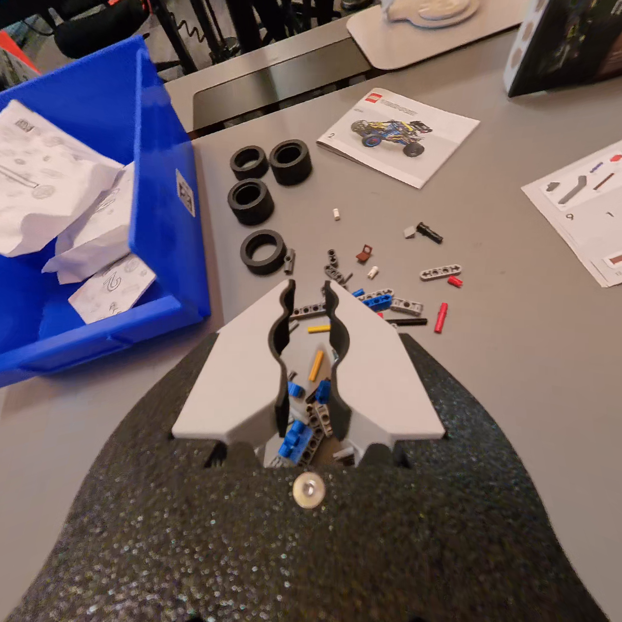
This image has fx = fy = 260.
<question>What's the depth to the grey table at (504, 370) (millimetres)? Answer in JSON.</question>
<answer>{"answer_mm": 176}</answer>
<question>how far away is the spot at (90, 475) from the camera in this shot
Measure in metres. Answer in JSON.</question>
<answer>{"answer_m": 0.058}</answer>
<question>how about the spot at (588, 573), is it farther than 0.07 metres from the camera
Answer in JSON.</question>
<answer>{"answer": true}</answer>
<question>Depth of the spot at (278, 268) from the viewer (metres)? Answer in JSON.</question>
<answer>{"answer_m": 0.243}</answer>
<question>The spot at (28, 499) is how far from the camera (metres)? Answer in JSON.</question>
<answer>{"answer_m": 0.204}</answer>
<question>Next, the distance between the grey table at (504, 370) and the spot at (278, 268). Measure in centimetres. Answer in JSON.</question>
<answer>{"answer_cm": 19.2}</answer>
